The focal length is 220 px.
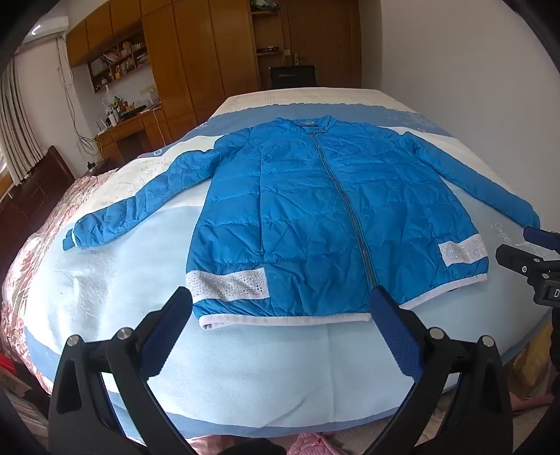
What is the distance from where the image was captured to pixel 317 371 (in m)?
0.181

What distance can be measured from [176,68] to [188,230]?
88.77 inches

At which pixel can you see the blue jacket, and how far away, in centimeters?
(332,210), 30.0 centimeters

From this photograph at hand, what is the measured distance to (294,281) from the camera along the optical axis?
23.3cm

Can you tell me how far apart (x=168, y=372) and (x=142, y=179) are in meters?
0.508

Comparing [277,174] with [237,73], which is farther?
[237,73]

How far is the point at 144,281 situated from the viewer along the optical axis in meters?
0.279

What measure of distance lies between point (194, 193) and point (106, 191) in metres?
0.372

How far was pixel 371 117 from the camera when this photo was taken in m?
0.673

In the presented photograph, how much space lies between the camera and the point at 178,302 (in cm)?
9.0

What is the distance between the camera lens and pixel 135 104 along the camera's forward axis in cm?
215.3

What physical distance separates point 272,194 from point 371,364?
274 millimetres

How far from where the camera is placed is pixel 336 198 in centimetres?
31.6

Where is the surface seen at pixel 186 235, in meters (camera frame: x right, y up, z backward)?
(-0.157, -0.010, -0.334)

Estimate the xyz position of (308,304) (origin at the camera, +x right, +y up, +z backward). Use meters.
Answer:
(0.029, -0.078, -0.214)

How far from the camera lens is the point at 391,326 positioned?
7.8 centimetres

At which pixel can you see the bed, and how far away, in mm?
(244, 368), 191 mm

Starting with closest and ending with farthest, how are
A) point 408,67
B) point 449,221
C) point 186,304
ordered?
point 186,304
point 449,221
point 408,67

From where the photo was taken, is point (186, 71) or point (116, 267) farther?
point (186, 71)
